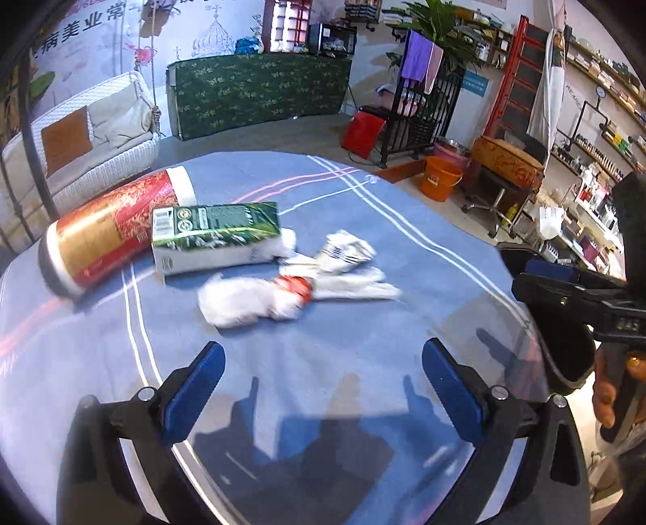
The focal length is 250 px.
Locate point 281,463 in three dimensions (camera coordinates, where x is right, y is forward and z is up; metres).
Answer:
(-0.027, 0.122, -0.121)

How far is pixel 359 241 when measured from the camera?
0.780 feet

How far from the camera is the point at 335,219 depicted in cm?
28.8

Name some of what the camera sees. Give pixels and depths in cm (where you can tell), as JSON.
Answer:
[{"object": "white wicker sofa", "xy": [93, 133]}, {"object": "brown cushion", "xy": [67, 137]}, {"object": "red box", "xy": [362, 133], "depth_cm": 156.2}, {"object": "black metal rack", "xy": [424, 117], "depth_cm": 158.6}, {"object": "orange bucket", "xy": [441, 184], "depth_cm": 155.9}]

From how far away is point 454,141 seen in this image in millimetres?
1895

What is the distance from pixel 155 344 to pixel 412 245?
0.906 ft

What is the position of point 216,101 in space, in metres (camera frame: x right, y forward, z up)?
(-0.919, 1.590, 1.459)

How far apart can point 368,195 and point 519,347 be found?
26.8 centimetres

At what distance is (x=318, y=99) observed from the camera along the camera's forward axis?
7.318 feet

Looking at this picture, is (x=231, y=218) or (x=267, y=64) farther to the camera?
(x=267, y=64)

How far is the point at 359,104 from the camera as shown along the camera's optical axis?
2367 millimetres

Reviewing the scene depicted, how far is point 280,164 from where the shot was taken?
35.3 cm

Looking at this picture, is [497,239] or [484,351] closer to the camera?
[484,351]

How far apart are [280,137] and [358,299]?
1.934 meters

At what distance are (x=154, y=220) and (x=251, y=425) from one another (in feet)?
0.561

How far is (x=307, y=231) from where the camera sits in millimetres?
270

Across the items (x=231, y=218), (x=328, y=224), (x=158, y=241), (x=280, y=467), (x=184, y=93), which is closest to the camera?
(x=280, y=467)

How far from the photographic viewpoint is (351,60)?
81.35 inches
